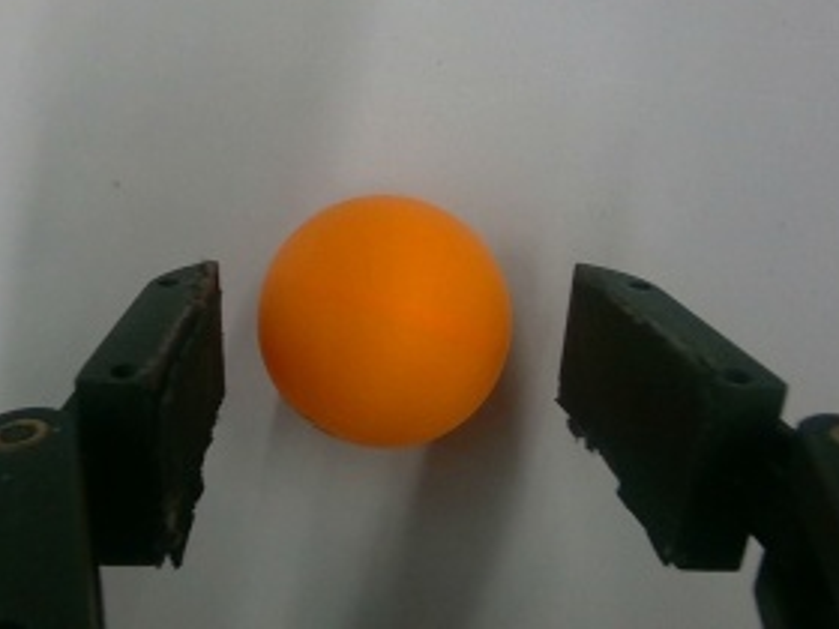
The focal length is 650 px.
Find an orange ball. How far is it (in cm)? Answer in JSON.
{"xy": [385, 301], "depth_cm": 8.8}
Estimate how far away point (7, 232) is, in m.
0.132
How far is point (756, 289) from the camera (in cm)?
11.6
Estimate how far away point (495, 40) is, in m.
0.123
